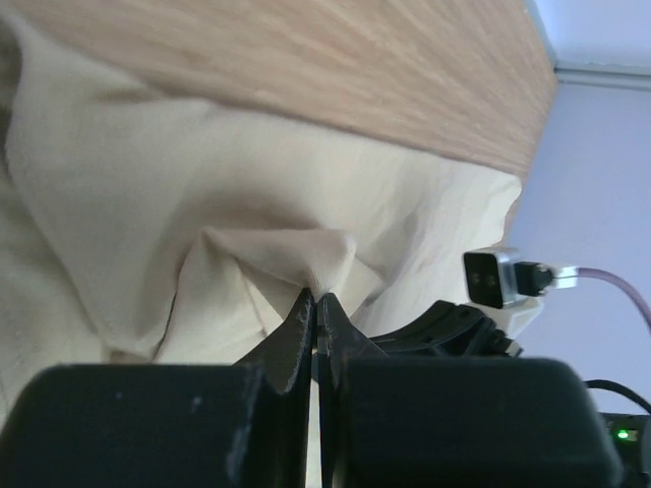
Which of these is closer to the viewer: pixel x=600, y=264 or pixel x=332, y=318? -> Pixel x=332, y=318.
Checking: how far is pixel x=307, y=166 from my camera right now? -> 20.1 centimetres.
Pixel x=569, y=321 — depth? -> 72.9 centimetres.
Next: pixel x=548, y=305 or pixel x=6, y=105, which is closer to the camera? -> Pixel x=6, y=105.
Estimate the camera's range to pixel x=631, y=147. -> 65.3 centimetres.
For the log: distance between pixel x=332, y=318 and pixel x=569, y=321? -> 77.2 centimetres.
